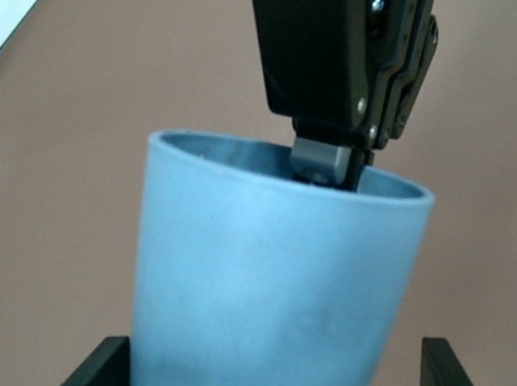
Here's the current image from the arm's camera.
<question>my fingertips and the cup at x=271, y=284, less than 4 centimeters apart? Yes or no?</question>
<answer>no</answer>
